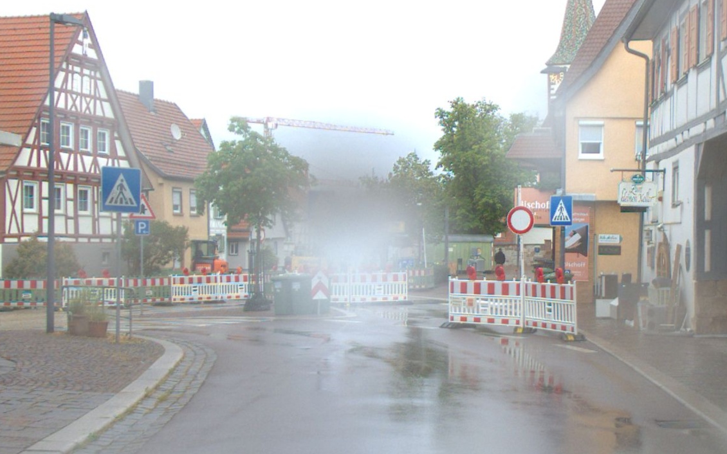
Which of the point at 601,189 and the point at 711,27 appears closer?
the point at 711,27

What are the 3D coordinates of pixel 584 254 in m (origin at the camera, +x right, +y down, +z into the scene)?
(7.34, 0.89, 34.05)

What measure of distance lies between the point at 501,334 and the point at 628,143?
44.8 feet

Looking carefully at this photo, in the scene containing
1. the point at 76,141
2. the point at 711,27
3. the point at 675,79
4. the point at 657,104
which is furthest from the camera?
the point at 76,141

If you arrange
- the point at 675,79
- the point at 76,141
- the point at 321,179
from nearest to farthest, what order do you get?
the point at 675,79 → the point at 321,179 → the point at 76,141

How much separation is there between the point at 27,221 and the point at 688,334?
33.1 m

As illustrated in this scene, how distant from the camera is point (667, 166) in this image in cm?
2326

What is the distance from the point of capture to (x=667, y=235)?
23010 mm

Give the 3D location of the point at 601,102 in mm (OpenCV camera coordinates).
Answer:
(7829, -3916, 33728)

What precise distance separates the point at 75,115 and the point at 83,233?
16.7 feet

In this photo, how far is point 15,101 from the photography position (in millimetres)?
46358

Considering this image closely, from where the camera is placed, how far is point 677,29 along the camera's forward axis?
2200cm

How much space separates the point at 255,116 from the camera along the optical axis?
2784 centimetres

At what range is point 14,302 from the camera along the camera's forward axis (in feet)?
119

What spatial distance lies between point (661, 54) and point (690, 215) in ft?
18.8

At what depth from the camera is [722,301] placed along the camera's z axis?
1952 centimetres

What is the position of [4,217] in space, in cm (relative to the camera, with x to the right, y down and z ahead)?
(-1462, -37, 4431)

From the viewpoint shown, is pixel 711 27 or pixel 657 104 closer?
pixel 711 27

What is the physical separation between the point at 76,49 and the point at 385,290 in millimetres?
20427

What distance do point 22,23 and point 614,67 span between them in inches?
1123

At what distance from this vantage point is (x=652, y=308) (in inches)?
794

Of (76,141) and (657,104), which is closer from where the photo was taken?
(657,104)

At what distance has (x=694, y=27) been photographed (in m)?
20.2
